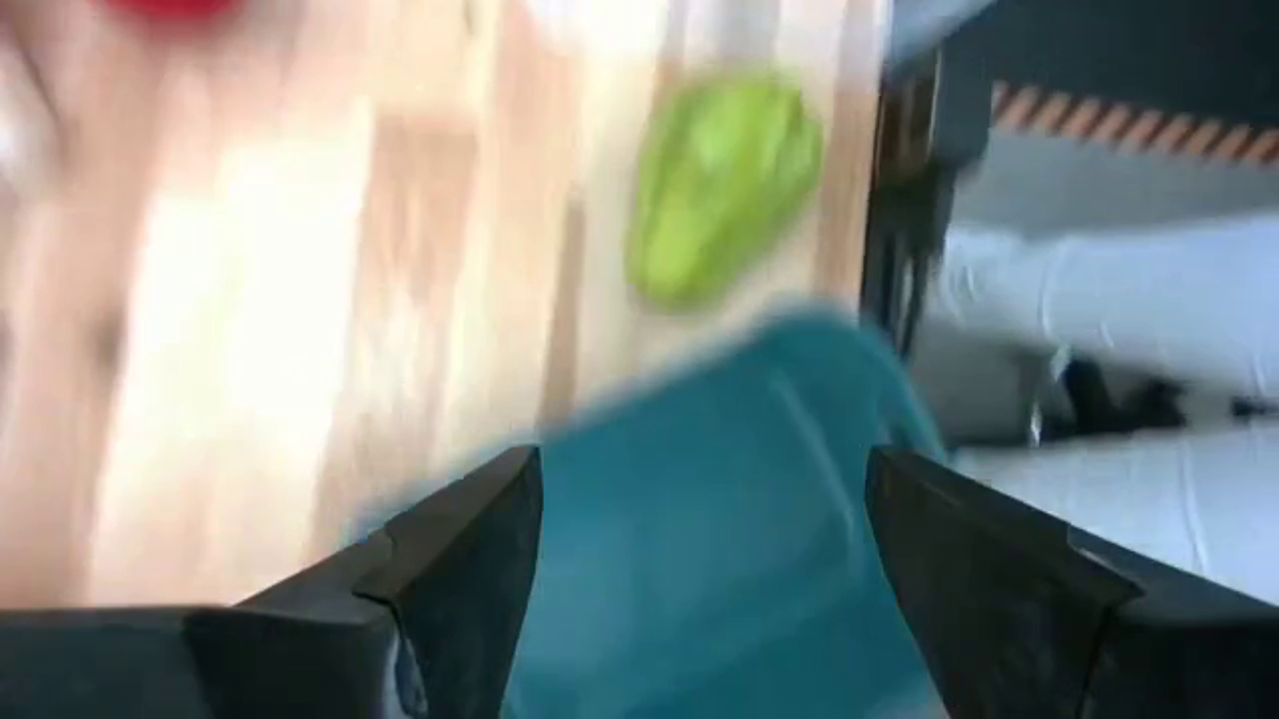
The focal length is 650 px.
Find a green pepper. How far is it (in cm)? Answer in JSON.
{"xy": [730, 156], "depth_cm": 24.7}
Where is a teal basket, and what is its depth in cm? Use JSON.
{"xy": [712, 608], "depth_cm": 29.4}
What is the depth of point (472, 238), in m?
0.292
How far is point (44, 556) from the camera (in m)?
0.269
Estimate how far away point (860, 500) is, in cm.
29.7
